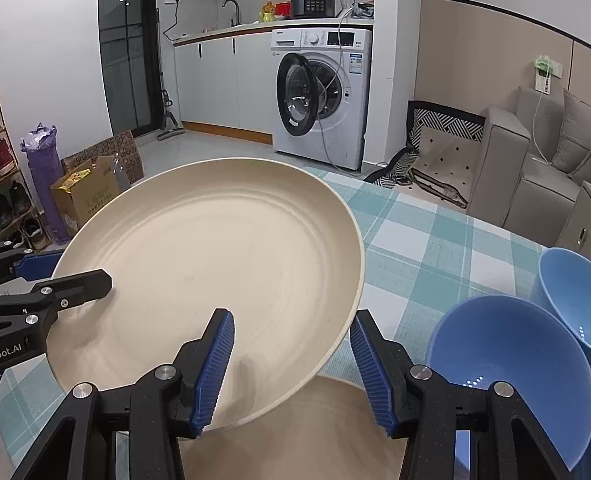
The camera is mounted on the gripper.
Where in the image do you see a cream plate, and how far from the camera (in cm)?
<225, 268>, 17 centimeters
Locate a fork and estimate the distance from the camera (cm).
not in the image
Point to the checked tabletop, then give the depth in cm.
<420, 239>, 41 centimeters
